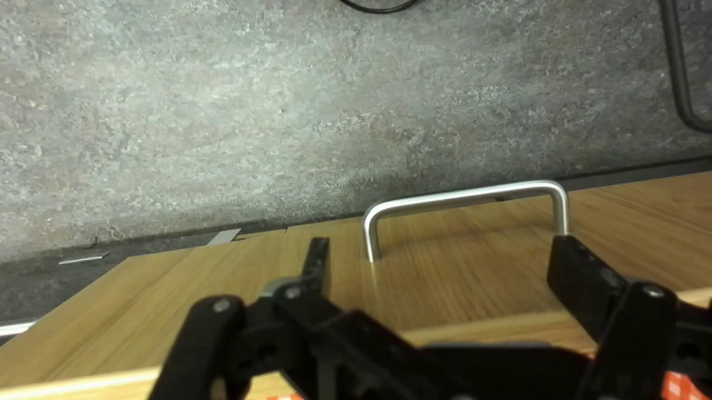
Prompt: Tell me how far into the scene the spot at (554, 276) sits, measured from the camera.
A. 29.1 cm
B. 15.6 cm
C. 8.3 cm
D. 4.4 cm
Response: B

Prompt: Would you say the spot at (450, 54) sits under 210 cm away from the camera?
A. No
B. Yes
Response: B

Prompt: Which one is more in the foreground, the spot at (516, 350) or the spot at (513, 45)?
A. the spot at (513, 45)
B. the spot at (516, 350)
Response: B

